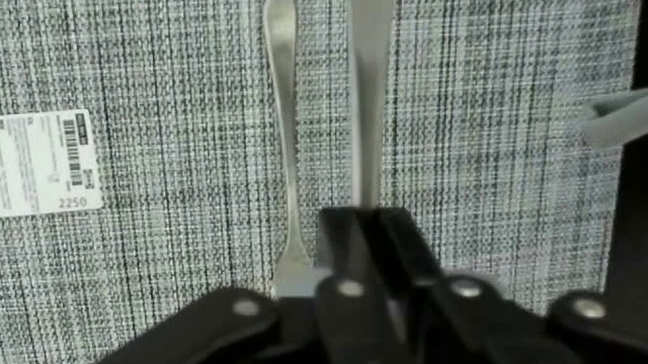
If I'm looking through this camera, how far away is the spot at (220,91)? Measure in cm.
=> 31 cm.
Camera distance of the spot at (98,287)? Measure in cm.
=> 33 cm.
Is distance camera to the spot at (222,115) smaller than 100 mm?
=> No.
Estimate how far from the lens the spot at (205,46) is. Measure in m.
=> 0.30 m.
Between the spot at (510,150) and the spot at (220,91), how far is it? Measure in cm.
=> 13 cm.
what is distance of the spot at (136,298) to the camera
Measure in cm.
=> 33 cm.
